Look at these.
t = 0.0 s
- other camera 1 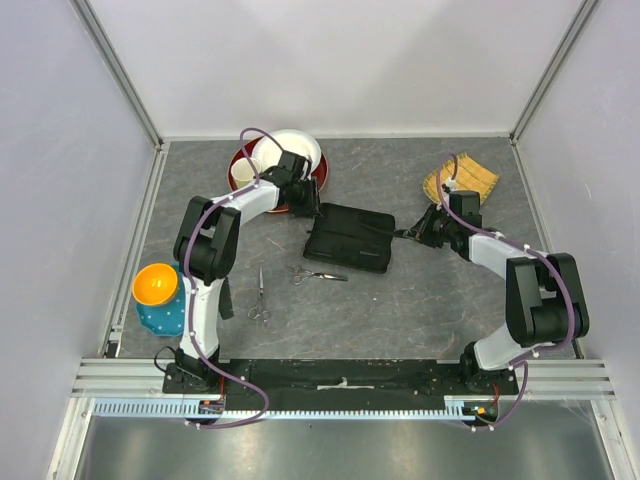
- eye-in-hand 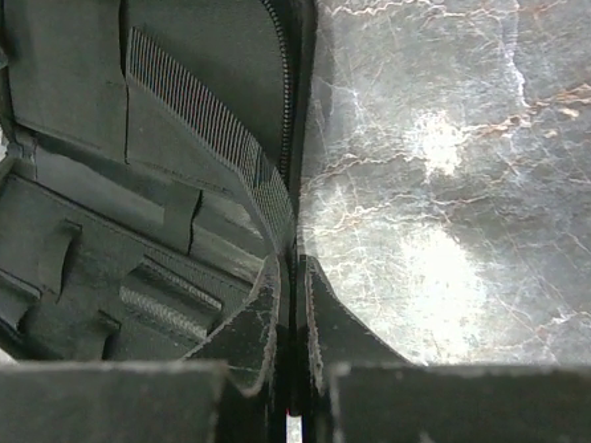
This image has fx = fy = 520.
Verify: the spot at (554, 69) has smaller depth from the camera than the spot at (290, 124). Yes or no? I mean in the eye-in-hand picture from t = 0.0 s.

Yes

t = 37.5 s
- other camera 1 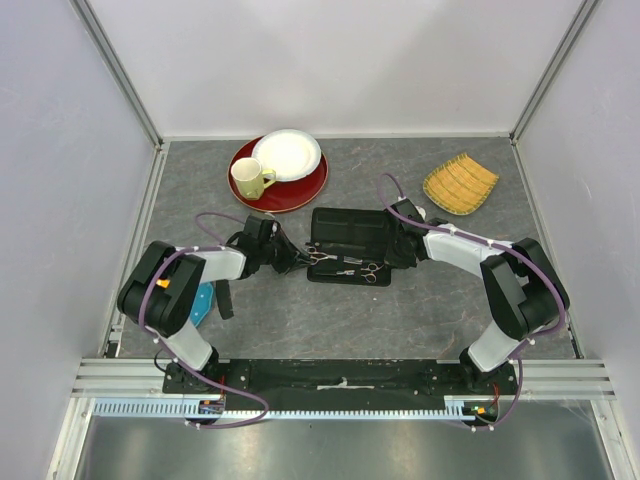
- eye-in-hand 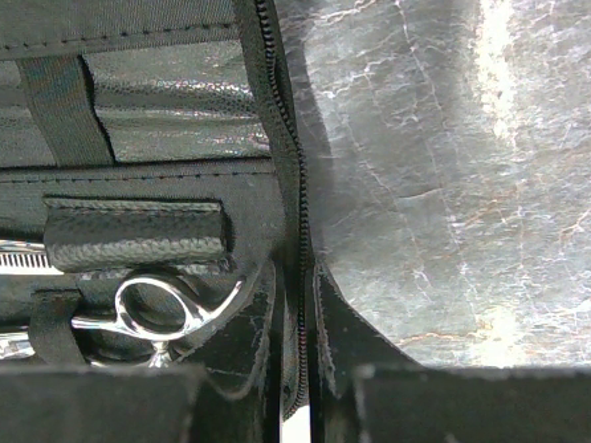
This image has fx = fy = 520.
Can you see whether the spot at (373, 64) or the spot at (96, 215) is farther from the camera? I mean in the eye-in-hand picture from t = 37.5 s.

That's the spot at (96, 215).

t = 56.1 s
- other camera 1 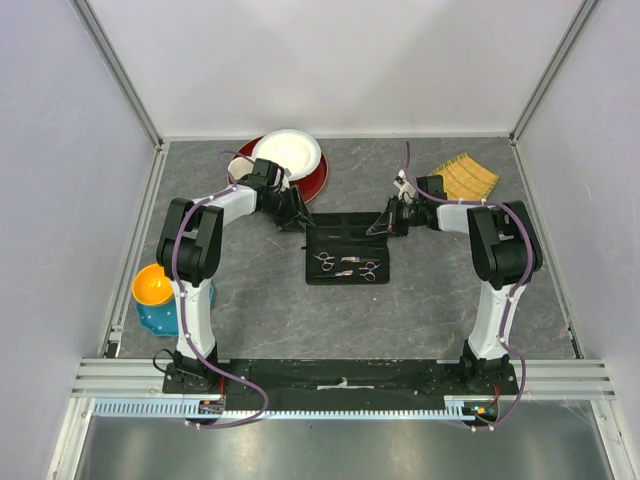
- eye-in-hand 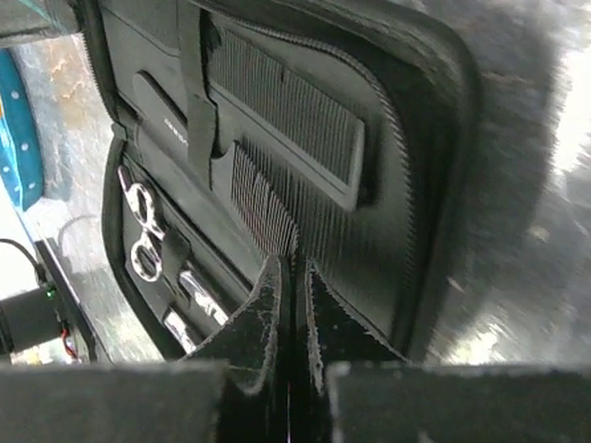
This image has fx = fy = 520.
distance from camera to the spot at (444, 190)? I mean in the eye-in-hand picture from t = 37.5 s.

The spot at (444, 190) sits about 134 mm away.

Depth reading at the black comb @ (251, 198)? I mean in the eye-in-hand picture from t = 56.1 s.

Roughly 175 mm.

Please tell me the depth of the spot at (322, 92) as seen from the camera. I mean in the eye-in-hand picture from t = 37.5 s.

Around 127 mm.

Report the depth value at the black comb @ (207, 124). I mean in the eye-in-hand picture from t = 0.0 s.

Roughly 205 mm from the viewpoint.

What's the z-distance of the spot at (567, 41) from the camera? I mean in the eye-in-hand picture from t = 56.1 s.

93 mm, roughly.

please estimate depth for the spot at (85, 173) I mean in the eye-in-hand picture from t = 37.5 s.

Somewhere near 144 mm.

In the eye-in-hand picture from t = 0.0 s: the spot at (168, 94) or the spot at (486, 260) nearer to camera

The nearer one is the spot at (486, 260).

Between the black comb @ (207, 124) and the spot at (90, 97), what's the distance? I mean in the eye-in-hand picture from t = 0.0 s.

About 90 mm, straight-line.

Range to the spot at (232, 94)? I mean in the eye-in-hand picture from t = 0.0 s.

203 mm from the camera.

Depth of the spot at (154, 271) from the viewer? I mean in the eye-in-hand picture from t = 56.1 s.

282 mm from the camera.

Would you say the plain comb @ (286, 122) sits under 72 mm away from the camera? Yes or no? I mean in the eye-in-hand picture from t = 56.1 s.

No

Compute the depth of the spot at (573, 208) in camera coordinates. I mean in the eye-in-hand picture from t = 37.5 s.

Roughly 130 mm from the viewpoint.

